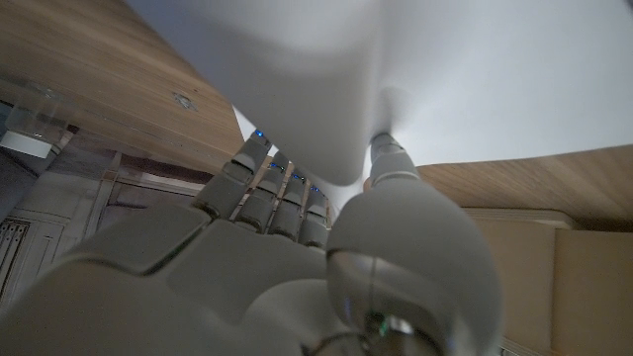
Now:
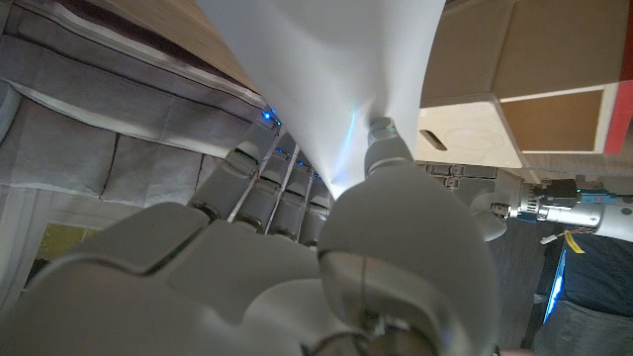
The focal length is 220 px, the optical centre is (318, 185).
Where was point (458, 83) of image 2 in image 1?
[507, 334]
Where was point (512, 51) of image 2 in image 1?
[569, 319]
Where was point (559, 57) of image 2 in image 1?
out of view
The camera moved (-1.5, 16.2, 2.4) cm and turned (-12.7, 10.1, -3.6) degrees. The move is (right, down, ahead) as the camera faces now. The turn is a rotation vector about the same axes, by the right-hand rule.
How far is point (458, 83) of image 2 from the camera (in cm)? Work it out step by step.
In image 1: (507, 334)
Lens distortion: small, but non-square pixels can throw off triangulation
Depth: about 20.1 cm
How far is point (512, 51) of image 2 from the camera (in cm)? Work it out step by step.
In image 1: (569, 319)
Lens distortion: small, but non-square pixels can throw off triangulation
Depth: about 18.2 cm
